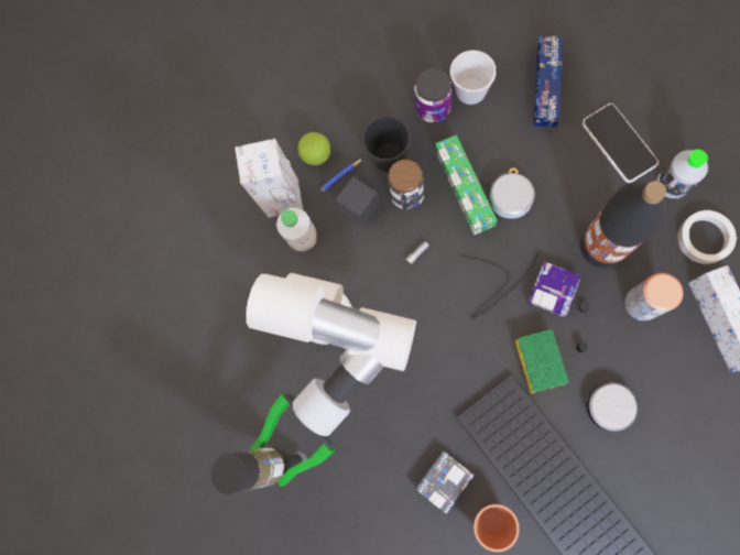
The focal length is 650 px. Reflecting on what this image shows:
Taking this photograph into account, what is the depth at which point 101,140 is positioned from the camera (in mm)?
1402

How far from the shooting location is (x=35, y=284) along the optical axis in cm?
134.6

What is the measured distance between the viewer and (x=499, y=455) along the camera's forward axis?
3.838ft

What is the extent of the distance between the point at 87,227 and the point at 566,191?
3.195ft

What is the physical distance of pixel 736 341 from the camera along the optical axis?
1117mm

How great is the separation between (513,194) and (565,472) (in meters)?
0.524

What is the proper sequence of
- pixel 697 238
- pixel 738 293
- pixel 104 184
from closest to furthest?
1. pixel 738 293
2. pixel 697 238
3. pixel 104 184

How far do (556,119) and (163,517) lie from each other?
1066mm

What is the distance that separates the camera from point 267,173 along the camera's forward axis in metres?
1.139

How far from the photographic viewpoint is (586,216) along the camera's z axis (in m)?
1.266

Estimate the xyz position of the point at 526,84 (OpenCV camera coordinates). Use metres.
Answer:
(0.324, -0.400, 1.338)

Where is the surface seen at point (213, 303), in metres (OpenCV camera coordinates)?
(-0.309, 0.051, 1.301)

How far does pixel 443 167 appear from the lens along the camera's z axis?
1314 millimetres

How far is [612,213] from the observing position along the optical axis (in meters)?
1.026

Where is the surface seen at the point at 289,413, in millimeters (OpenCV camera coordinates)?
(-152, 257, 1240)

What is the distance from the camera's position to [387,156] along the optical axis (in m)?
1.328

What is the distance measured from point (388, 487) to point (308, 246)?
48.1 cm

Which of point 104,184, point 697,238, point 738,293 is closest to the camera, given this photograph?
point 738,293

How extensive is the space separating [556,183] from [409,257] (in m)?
0.331

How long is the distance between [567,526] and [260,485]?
0.540 m

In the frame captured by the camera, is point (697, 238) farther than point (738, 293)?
Yes
